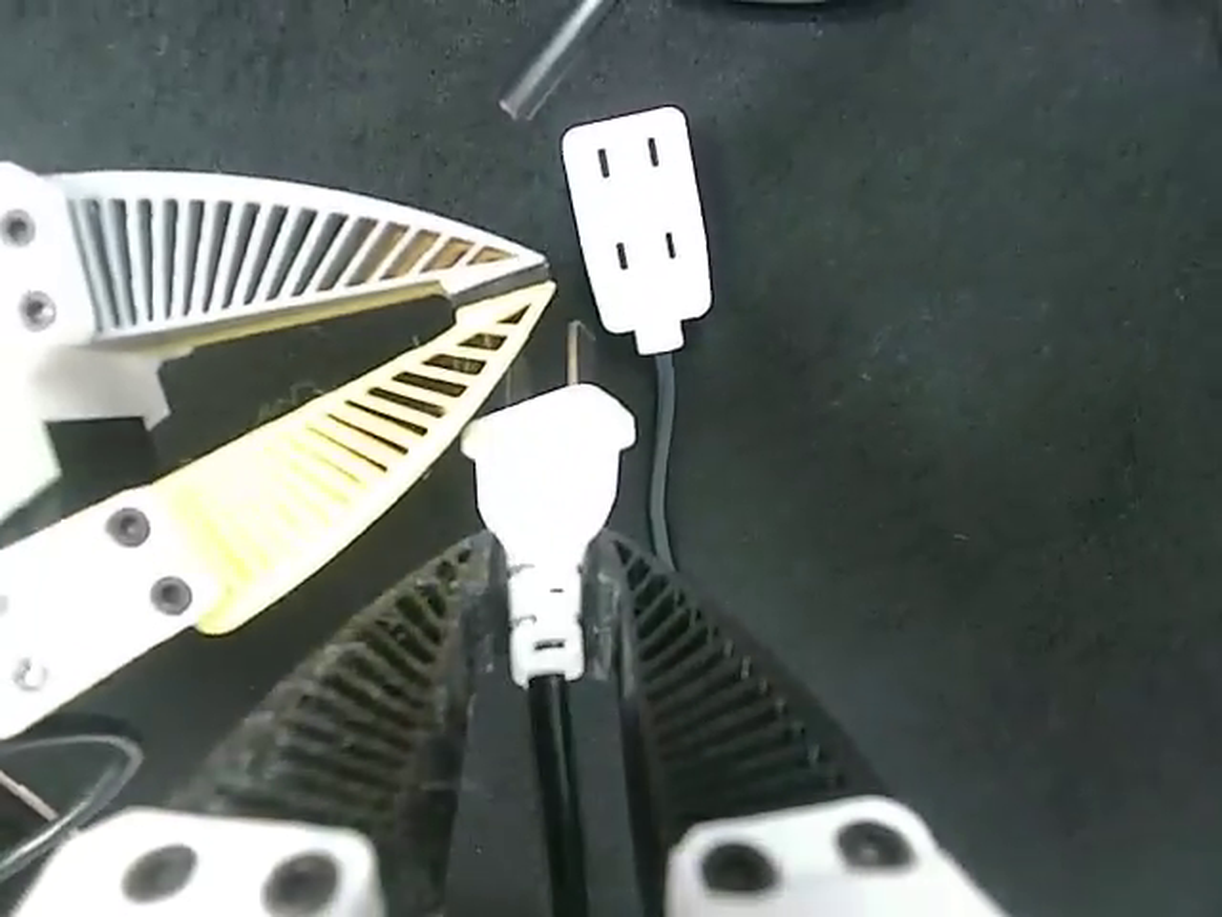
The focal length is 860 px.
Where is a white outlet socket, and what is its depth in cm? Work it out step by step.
Position in the image: (640, 209)
Endpoints: (619, 117), (666, 351)
Size in pixels = sqrt((666 - 619)^2 + (351 - 117)^2) = 239 px
Real size: about 5.6 cm
Depth = focal length * real size / size in pixels = 860 * 5.6 / 239 = 20.2 cm
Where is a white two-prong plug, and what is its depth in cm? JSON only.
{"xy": [547, 453], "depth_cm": 12.8}
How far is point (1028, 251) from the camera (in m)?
0.230
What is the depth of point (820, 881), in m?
0.075
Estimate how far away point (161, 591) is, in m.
0.118
